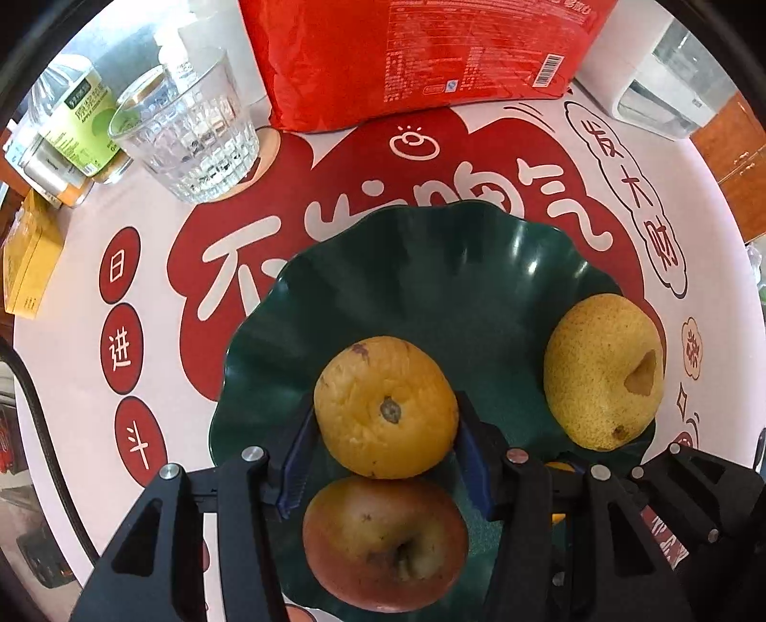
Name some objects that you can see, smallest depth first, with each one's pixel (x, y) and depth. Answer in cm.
- red apple: [381, 546], 7.5 cm
- yellow pear: [603, 373], 8.9 cm
- clear glass cup: [199, 144], 12.7 cm
- dark green plate: [482, 290], 13.7 cm

